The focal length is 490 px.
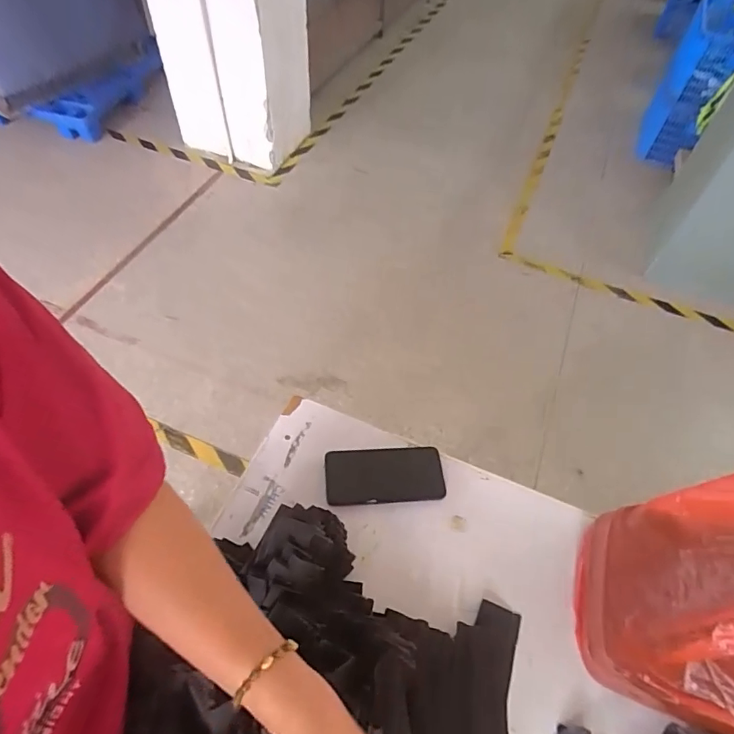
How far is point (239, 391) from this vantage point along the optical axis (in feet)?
5.633

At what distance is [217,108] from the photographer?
7.836 feet

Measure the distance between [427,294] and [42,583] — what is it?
1.870 metres

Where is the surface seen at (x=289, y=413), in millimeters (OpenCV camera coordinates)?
(-120, 72, 750)

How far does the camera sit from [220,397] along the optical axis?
5.566 feet

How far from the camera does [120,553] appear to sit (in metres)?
0.352

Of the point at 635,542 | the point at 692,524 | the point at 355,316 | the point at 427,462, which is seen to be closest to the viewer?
the point at 692,524

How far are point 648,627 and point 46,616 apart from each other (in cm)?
51.4

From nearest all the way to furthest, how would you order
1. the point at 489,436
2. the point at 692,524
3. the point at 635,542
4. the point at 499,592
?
the point at 692,524 → the point at 635,542 → the point at 499,592 → the point at 489,436

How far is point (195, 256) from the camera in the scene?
219.2 cm

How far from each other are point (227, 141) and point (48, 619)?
2572mm

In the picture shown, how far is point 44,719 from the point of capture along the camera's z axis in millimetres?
293

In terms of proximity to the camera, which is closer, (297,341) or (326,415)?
(326,415)

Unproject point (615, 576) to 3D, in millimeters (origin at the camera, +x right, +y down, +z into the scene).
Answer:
(281, 237, 550)

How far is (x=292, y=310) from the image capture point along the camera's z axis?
2173 mm

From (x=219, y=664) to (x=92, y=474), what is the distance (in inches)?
6.41

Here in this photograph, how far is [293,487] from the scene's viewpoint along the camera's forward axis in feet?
2.246

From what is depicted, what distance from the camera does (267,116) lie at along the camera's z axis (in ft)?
7.412

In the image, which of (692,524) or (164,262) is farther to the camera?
(164,262)

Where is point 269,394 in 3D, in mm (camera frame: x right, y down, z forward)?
(-346, 96, 1721)

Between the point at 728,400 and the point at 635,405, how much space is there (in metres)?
0.382

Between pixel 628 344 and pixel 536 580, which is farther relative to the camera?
pixel 628 344

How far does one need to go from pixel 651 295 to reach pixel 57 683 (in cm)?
238.6
